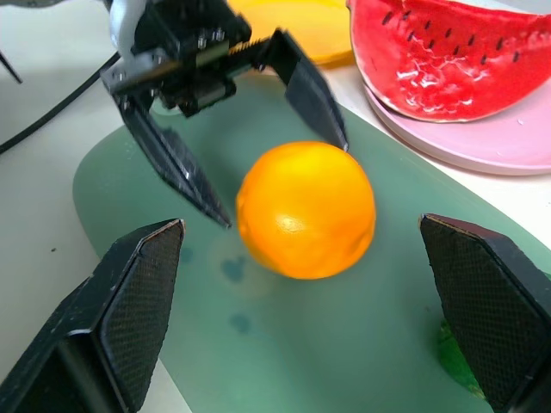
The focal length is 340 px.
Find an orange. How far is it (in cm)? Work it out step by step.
Pixel: (306, 214)
Opposite edges: (237, 210), (374, 210)
Size in the image = 374 − 237 = 137 px
Actual size ≈ 6.7 cm
Distance = focal length × actual size ÷ size in the image = 340 × 6.7 ÷ 137 = 16.6 cm
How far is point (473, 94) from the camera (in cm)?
25.7
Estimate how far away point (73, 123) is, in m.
0.28
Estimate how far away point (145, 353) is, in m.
0.07
